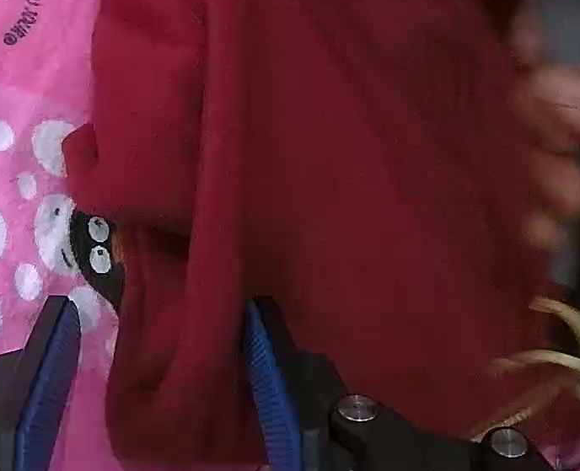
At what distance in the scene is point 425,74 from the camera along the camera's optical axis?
16.6cm

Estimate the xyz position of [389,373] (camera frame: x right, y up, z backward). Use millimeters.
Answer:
(31, -41, -149)

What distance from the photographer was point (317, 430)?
8.0cm

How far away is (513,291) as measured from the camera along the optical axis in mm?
166

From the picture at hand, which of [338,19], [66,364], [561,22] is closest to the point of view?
[66,364]

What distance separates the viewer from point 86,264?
0.120 m

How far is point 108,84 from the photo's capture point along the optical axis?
117 millimetres

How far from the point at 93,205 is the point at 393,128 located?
0.302 feet

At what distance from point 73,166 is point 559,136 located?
5.14 inches

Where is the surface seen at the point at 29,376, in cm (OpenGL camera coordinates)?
(-4.6, -2.7, -8.4)

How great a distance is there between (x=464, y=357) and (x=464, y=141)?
0.070 metres

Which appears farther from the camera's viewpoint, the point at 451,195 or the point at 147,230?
the point at 451,195

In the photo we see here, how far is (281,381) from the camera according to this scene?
0.091 meters

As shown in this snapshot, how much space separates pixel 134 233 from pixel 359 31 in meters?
0.094

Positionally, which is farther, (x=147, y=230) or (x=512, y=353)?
(x=512, y=353)

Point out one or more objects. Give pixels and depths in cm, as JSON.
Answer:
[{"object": "dark red garment", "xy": [300, 135], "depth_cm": 13.7}]

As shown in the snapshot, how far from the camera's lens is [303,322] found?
135 millimetres

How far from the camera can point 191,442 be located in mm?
119
